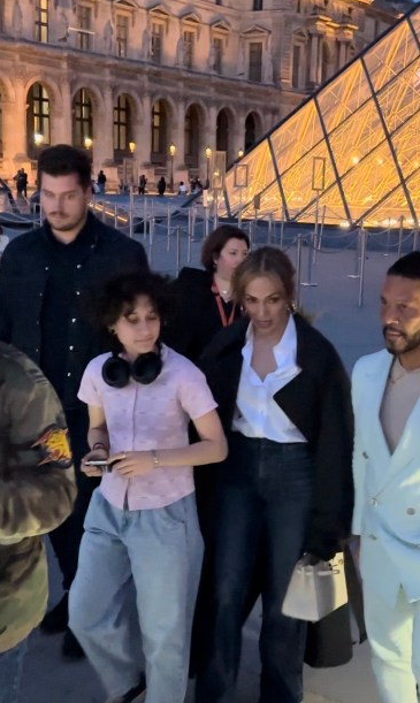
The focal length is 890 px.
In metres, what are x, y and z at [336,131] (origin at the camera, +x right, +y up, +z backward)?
(2.35, 4.05, -16.69)

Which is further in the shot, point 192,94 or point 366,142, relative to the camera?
point 192,94

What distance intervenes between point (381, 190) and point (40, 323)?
13.5 meters

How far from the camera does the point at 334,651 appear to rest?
8.49 ft

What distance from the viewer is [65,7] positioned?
42.2 meters

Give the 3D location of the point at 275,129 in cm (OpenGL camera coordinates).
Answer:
(131, 440, -1803)

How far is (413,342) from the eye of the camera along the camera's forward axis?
212cm

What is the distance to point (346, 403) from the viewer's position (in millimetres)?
2452

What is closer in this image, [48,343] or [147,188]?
[48,343]

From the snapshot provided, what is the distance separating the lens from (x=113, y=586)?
2.47 m

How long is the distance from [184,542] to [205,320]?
111cm

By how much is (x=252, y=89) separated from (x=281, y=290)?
169ft

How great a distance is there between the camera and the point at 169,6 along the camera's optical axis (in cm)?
4789

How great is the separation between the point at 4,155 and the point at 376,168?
1063 inches

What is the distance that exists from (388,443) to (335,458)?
244 mm

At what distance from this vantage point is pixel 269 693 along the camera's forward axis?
8.53 ft

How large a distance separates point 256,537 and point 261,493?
0.15 m

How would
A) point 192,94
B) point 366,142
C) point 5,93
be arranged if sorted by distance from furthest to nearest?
1. point 192,94
2. point 5,93
3. point 366,142

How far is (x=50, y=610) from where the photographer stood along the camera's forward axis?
3.27 m

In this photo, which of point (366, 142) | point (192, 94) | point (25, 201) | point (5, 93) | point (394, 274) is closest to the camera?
point (394, 274)

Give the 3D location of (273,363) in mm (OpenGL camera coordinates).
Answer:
(177, -33, -2488)

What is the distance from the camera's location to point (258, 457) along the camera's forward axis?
8.11 feet

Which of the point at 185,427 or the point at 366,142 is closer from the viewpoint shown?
the point at 185,427
